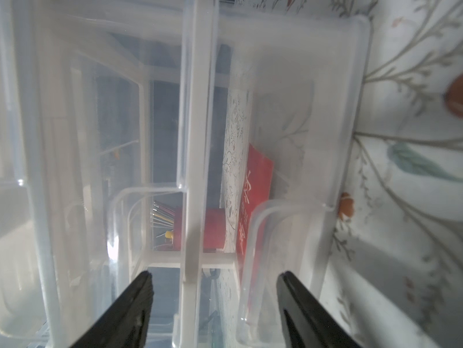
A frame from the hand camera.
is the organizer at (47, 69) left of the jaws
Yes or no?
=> yes
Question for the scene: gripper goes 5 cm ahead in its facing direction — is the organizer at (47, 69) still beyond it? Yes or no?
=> no
